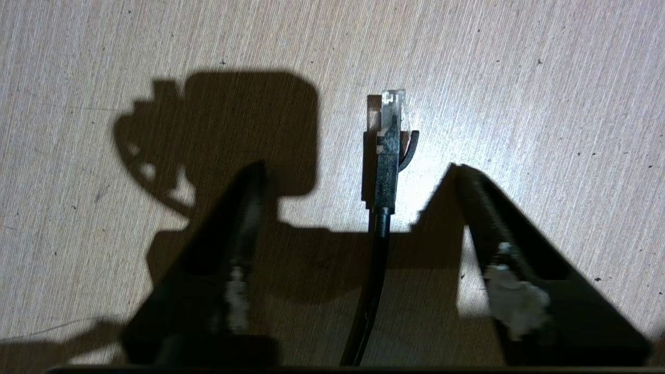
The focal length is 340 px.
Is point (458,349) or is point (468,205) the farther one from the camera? Point (458,349), by depth.
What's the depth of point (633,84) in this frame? Maybe 0.129m.
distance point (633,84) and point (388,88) Looks like 0.095m.
